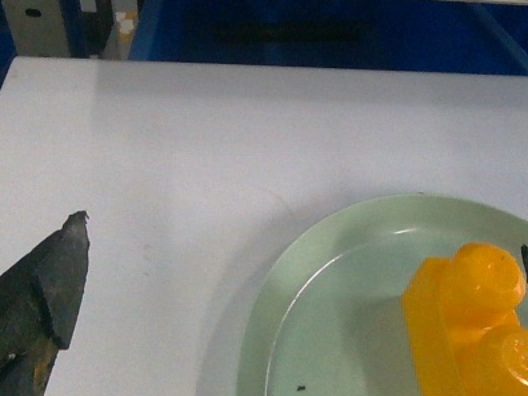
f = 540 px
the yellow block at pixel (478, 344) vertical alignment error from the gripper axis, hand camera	Down by 0.082 meters
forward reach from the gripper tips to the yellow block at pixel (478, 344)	0.041 meters
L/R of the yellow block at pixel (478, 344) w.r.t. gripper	Right
